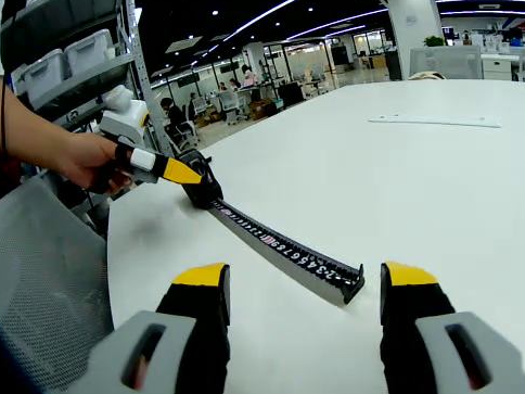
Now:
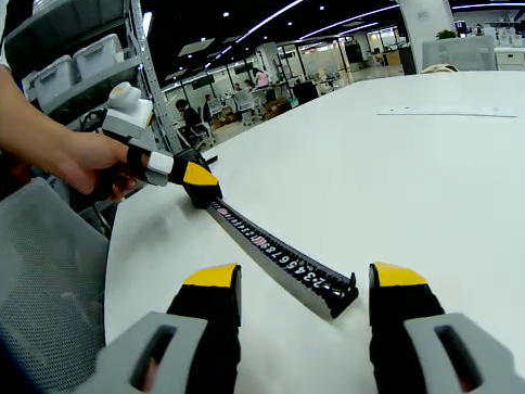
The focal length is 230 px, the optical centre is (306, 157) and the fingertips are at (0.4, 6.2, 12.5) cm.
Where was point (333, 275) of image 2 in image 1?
[342, 267]
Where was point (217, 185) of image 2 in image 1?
[218, 185]
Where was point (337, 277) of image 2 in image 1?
[347, 268]
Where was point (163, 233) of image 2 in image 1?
[162, 231]
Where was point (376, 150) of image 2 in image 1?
[370, 156]
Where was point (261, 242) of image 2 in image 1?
[271, 241]
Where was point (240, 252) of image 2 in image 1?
[248, 250]
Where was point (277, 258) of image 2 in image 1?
[288, 255]
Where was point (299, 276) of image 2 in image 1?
[312, 269]
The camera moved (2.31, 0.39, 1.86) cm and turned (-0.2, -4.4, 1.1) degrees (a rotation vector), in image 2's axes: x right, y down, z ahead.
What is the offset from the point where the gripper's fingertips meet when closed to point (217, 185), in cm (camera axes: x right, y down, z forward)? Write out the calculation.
In image 1: (218, 185)
Lens distortion: small
With the camera's turn undone = (218, 185) rotated by (0.2, 4.4, -1.1) degrees = (238, 185)
Parallax in x = 238 - 217 = 21 px
Pixels from centre = 238 - 306 = -68 px
Depth = (focal length * move right - pixels from centre * move ahead) / parallax = (230 * 2.31 - (-68) * 1.86) / 21 = (531.3 - (-126.48)) / 21 = 657.78 / 21 = 31.3 cm
Right of the camera: about -12.9 cm
Down from the camera: about 4.0 cm
Offset = (right, down, depth) - fingertips = (-12.9, 4.0, 31.3) - (0.4, 6.2, 12.5) = (-13.3, -2.2, 18.8) cm
Would the fingertips close on that exact spot? no
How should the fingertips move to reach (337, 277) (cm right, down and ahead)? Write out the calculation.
In image 1: (347, 268)
Lens distortion: large, but it mostly cancels out here
With the camera's turn undone = (347, 268) rotated by (0.2, 4.4, -1.1) degrees = (368, 268)
Parallax in x = 368 - 337 = 31 px
Pixels from centre = 368 - 306 = 62 px
Depth = (focal length * move right - pixels from centre * move ahead) / parallax = (230 * 2.31 - 62 * 1.86) / 31 = (531.3 - 115.32) / 31 = 415.98 / 31 = 13.4 cm
Right of the camera: about 2.0 cm
Down from the camera: about 7.8 cm
Offset = (right, down, depth) - fingertips = (2.0, 7.8, 13.4) - (0.4, 6.2, 12.5) = (1.6, 1.6, 0.9) cm
Would the fingertips close on that exact spot? maybe
